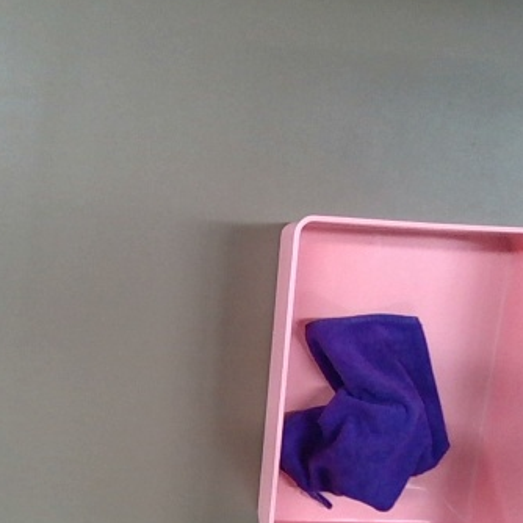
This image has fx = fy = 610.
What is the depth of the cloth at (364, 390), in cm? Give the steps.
Real size ≈ 17.2 cm
Endpoints: (364, 317), (364, 501)
Apparent size = 501 - 317 = 184 px
Distance from the camera = focal length * real size / apparent size = 610 * 17.2 / 184 = 57.0 cm
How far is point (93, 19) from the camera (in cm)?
51.5
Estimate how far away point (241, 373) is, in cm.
58.9
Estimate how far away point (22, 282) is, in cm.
55.9
